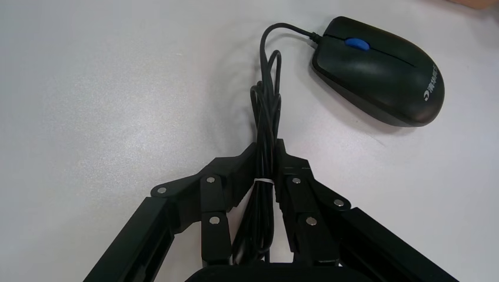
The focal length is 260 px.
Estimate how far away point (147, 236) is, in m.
0.081
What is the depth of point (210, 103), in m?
0.182
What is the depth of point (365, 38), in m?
0.192
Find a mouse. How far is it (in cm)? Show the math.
Location: (376, 69)
Opposite edges: (320, 40), (441, 106)
Span in the image = √((441 − 320)² + (106 − 40)²) = 138 px
Physical span ≈ 10.4 cm
Distance = focal length × physical span ÷ span in the image = 260 × 10.4 ÷ 138 = 19.6 cm
